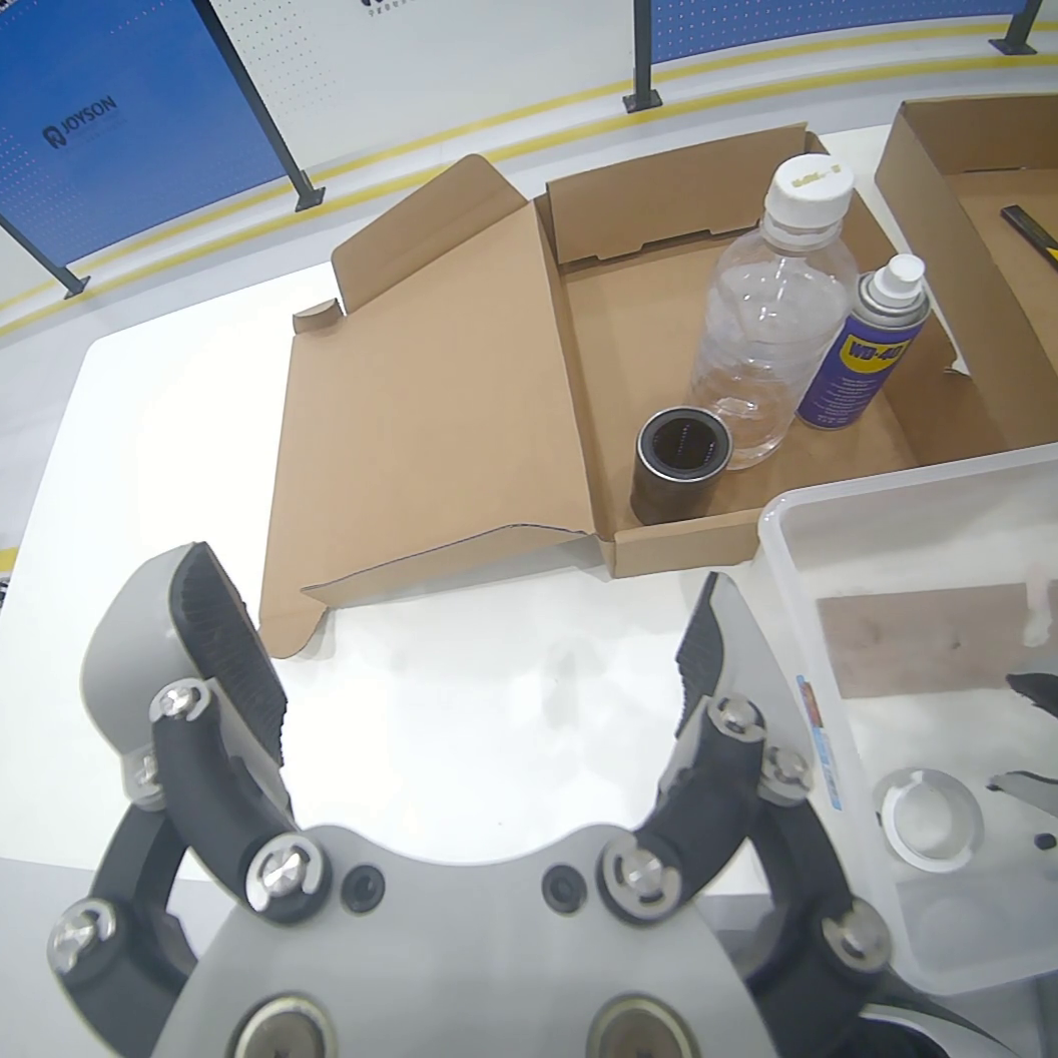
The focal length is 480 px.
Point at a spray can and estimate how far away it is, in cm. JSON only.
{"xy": [894, 307], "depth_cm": 23.2}
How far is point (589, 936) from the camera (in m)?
0.05
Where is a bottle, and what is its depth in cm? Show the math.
Position in the image: (781, 288)
Endpoints: (716, 414), (847, 168)
Apparent span = sqrt((847 - 716)^2 + (414 - 168)^2) = 279 px
Actual span ≈ 12.5 cm
Depth = focal length * actual span / apparent span = 480 * 12.5 / 279 = 21.5 cm
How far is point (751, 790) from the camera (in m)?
0.07
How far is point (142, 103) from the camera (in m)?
1.84
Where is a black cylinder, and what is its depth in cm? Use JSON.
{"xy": [684, 446], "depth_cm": 28.4}
